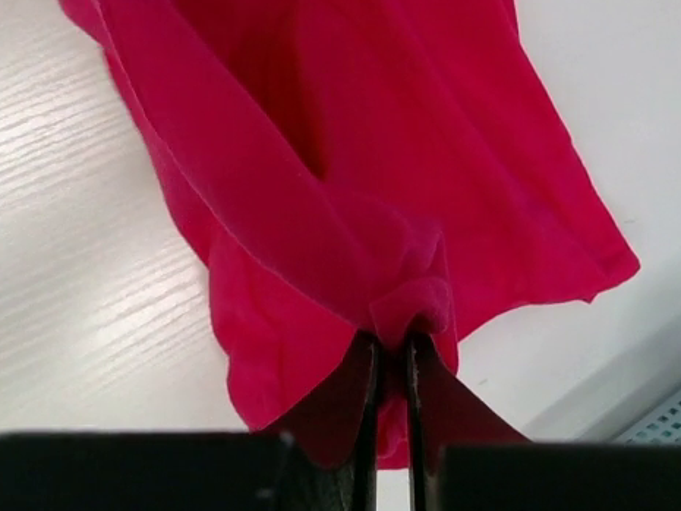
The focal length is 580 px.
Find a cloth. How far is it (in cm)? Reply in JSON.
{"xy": [366, 164], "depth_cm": 29.1}
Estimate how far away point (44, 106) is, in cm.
23.8
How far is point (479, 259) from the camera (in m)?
0.332
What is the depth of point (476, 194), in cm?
31.7
